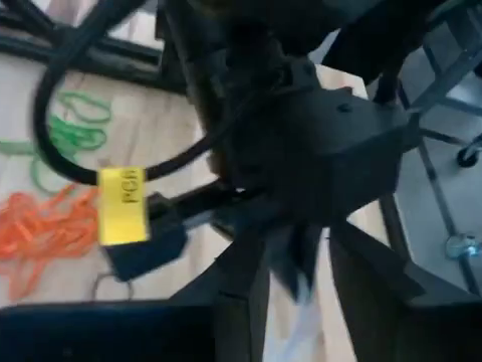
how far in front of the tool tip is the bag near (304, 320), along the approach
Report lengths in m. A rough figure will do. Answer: 0.23 meters
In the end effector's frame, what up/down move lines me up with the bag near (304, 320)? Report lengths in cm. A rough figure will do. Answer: down 26 centimeters
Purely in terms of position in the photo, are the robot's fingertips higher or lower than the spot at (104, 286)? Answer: higher
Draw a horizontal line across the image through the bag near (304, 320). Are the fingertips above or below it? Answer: above
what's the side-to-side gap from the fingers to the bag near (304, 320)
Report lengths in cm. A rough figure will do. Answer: right 3 centimeters
